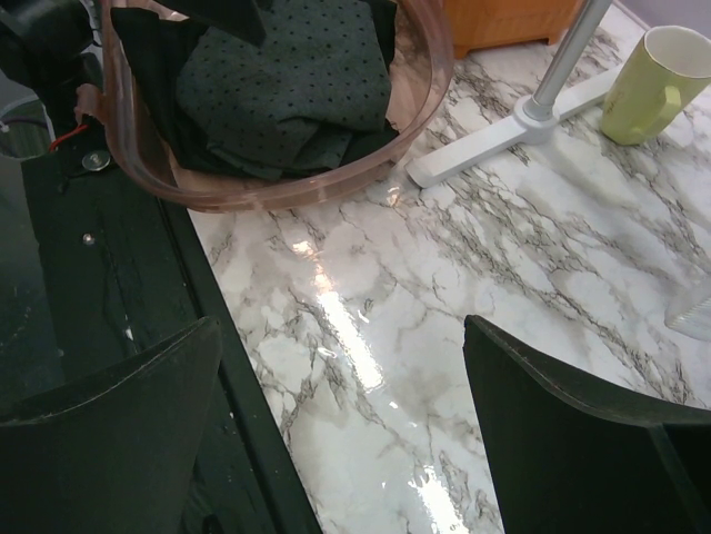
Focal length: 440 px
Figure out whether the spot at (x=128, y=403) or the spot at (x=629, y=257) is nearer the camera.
the spot at (x=128, y=403)

